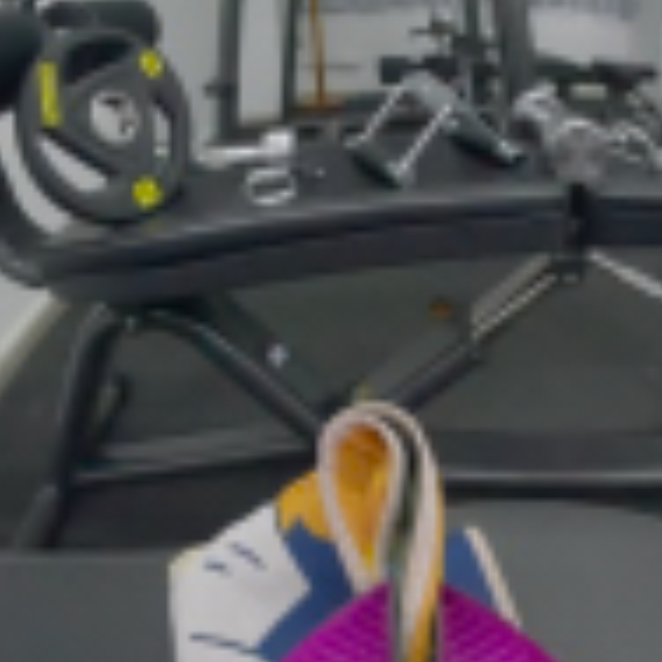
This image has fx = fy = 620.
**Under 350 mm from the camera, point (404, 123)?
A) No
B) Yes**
A)

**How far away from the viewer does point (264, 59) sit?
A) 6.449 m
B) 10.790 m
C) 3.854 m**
C)

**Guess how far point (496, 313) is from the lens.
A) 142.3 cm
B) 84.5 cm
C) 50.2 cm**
B)

